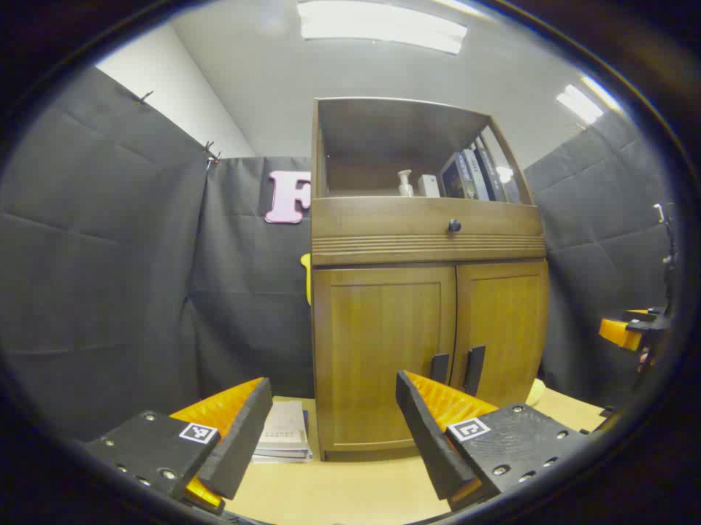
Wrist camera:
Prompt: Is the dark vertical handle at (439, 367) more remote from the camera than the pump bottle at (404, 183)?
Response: no

